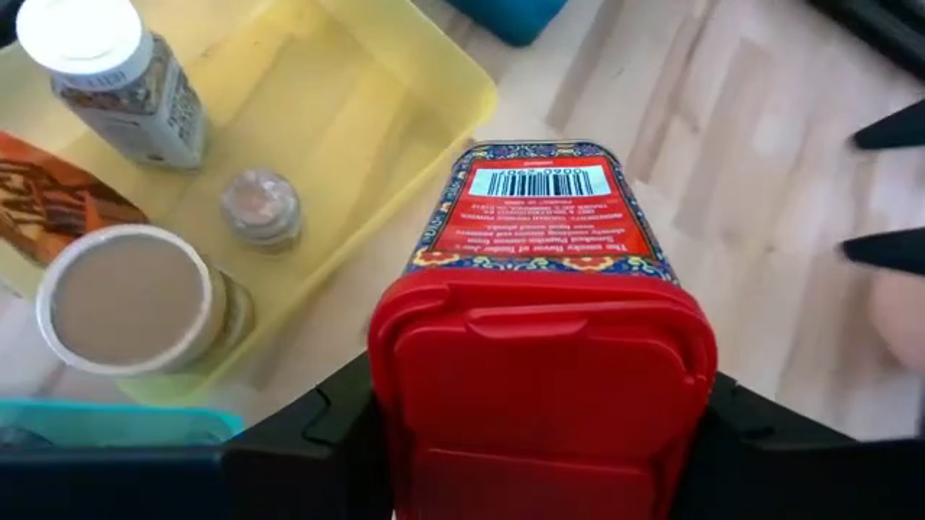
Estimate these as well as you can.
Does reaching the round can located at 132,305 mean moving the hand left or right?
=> Left
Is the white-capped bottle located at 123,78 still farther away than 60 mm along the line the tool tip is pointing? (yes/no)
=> Yes
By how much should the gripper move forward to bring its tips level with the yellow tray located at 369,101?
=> About 26.0 cm
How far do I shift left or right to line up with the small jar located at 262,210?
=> 11.8 cm left
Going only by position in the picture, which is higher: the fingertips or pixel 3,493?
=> The fingertips
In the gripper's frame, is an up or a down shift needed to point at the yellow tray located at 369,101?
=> Up
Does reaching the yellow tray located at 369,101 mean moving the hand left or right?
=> Left
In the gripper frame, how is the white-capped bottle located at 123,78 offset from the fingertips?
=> 16.1 cm left; 6.3 cm up; 12.2 cm forward
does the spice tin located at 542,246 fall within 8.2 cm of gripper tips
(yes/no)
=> Yes
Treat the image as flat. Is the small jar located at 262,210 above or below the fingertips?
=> Above
